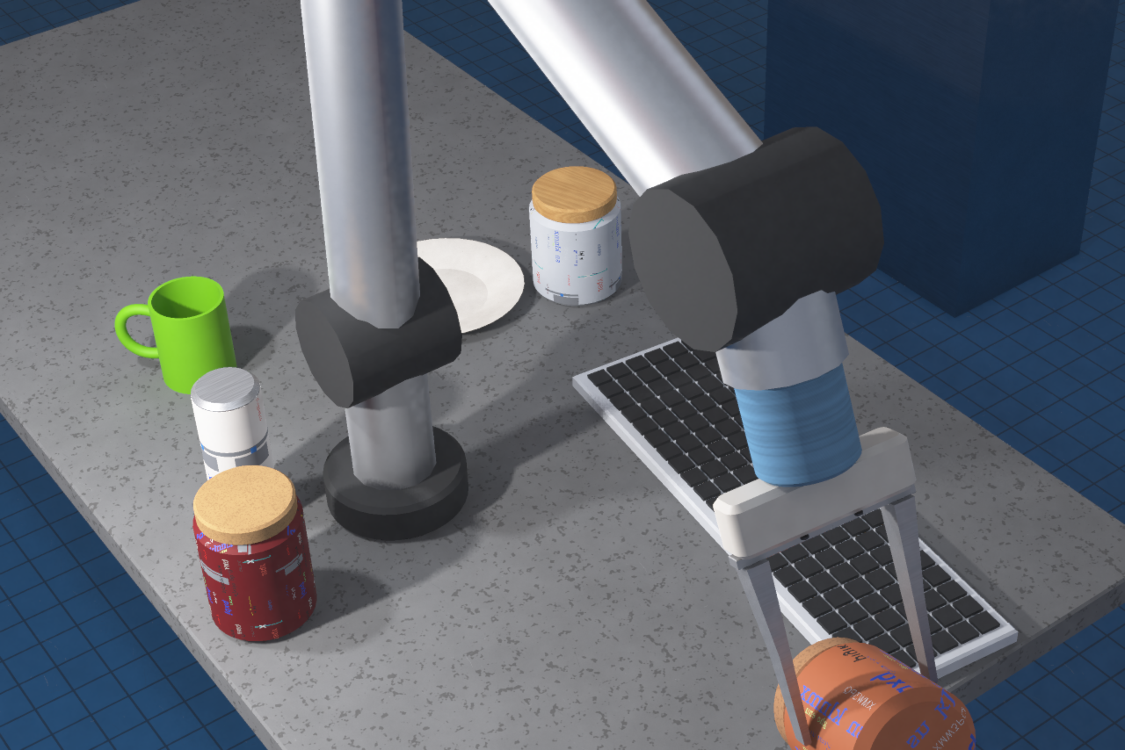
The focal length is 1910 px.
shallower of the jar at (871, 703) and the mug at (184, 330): the jar
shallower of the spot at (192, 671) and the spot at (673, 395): the spot at (673, 395)
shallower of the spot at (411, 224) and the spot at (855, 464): the spot at (855, 464)
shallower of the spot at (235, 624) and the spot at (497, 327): the spot at (235, 624)
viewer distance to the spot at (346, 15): 1.23 m
